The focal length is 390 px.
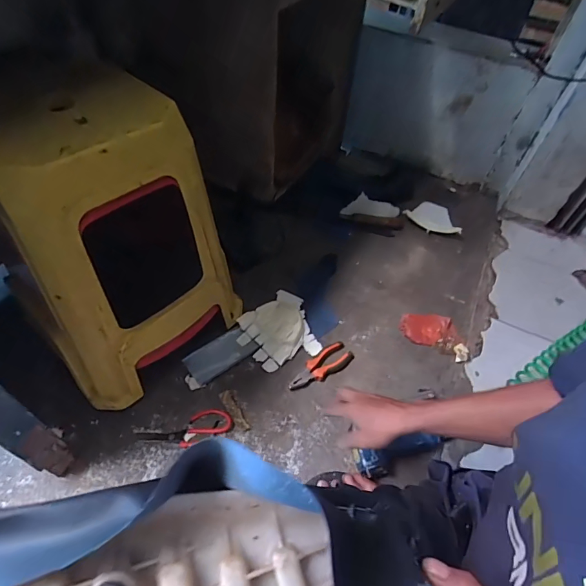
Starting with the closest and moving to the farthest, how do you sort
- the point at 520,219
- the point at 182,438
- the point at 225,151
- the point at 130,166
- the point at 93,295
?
the point at 130,166
the point at 93,295
the point at 182,438
the point at 225,151
the point at 520,219

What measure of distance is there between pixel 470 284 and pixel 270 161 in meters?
0.638

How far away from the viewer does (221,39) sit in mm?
701

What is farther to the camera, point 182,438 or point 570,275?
point 570,275

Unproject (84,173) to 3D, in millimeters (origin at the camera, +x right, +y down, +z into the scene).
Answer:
(-257, -147, 483)

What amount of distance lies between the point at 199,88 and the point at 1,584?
0.797 meters

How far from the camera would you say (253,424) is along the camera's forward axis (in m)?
0.760

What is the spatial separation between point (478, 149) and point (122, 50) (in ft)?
3.600

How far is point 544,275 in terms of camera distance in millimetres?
1143

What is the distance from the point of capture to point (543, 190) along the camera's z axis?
122.9 cm

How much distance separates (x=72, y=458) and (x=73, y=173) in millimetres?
497

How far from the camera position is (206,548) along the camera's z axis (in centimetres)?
30.8

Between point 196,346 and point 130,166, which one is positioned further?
point 196,346

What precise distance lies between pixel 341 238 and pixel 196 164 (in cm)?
60.9

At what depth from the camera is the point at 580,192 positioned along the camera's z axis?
1.211 m

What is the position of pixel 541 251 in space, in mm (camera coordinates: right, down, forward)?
(769, -129, 1215)

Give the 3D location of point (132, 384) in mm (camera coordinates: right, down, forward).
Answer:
(-300, 172, 732)

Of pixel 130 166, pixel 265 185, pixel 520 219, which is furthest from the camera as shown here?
pixel 520 219

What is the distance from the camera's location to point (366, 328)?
0.938m

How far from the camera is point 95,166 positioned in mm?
486

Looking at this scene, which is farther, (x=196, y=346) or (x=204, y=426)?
(x=196, y=346)

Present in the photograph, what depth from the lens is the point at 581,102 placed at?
1016 millimetres

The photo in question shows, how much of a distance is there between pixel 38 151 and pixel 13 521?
38.3 centimetres
